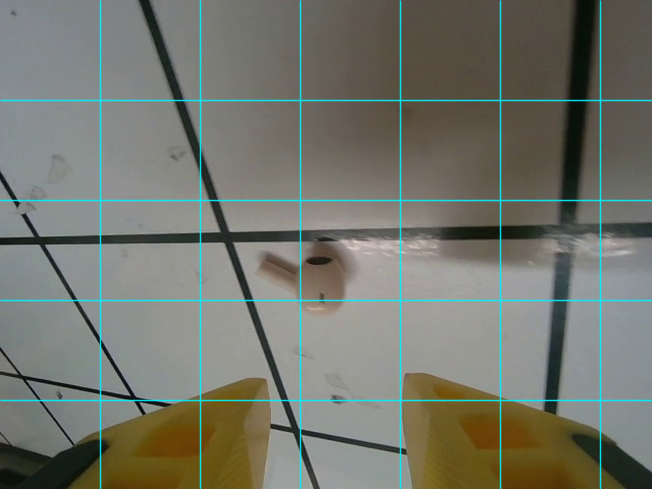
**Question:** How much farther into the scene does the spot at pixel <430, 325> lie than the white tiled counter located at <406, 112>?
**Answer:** 3.0 cm.

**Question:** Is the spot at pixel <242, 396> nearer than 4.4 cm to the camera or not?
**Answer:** Nope.

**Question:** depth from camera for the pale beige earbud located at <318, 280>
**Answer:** 12.0 cm.

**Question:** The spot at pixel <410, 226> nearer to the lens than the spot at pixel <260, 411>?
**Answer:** Nope.

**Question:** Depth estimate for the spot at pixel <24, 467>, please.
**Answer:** 34.9 cm.

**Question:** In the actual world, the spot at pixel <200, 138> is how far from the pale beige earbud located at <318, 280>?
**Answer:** 5.5 cm.

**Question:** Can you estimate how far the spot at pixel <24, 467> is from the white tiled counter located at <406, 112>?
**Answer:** 44.0 cm.

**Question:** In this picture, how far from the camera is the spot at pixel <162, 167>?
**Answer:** 13.0 cm.

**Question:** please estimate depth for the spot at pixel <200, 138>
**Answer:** 11.9 cm.

